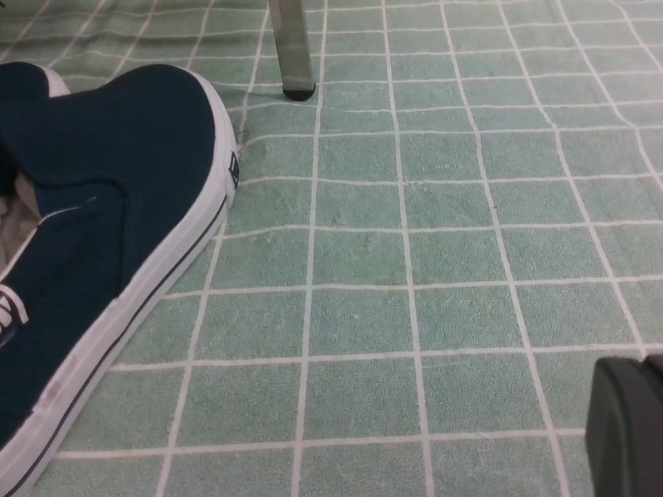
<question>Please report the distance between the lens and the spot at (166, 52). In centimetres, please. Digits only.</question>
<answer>49.5</answer>
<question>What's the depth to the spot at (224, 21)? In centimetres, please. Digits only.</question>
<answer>53.2</answer>
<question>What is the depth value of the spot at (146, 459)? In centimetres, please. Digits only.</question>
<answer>24.7</answer>
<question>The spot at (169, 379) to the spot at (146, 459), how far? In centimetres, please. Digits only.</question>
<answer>3.7</answer>
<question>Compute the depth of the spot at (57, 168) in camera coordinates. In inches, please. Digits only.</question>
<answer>11.1</answer>
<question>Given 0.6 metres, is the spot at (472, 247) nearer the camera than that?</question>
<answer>Yes.</answer>
